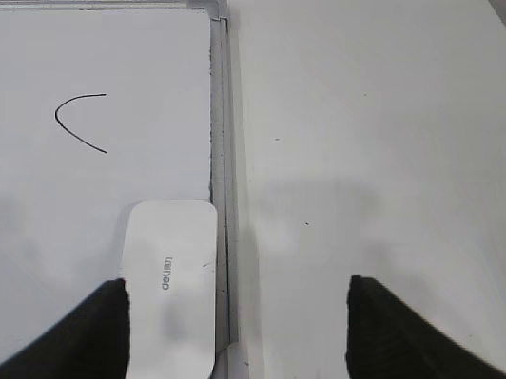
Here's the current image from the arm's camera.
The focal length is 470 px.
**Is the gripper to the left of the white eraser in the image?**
no

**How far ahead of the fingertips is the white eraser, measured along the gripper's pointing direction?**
roughly 143 mm

